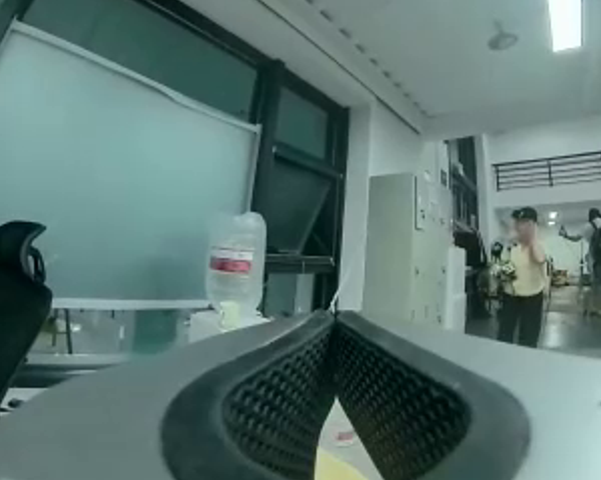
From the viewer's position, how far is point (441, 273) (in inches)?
100.58

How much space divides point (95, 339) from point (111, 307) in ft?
0.696

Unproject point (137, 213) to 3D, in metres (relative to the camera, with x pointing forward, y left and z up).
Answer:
(1.497, 0.853, 0.115)

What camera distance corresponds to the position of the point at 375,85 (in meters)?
2.401

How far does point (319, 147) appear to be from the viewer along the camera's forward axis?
8.642 ft

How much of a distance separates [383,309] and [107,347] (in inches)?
71.22

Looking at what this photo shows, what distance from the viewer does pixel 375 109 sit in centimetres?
252.6

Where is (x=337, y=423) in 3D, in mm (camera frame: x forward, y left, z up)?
(1504, -175, -953)

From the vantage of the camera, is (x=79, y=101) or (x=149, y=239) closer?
(x=79, y=101)

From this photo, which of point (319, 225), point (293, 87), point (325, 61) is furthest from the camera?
point (319, 225)

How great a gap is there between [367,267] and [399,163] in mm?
1195

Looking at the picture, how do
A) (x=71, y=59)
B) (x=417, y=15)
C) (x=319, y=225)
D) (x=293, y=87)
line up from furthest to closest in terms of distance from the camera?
(x=319, y=225) > (x=293, y=87) > (x=417, y=15) > (x=71, y=59)

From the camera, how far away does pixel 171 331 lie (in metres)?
1.766

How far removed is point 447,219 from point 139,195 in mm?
2531

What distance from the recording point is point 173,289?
1.693 m

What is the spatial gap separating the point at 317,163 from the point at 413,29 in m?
1.283

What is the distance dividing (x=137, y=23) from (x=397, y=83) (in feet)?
7.504

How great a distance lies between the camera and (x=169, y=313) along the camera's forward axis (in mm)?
1731

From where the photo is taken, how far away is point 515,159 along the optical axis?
606.5 centimetres

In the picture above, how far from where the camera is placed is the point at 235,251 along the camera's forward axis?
4.244ft

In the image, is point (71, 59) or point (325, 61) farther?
point (325, 61)

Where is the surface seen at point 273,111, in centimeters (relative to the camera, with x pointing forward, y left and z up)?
(197.6, 20.0, 89.5)

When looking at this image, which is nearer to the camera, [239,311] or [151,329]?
[239,311]
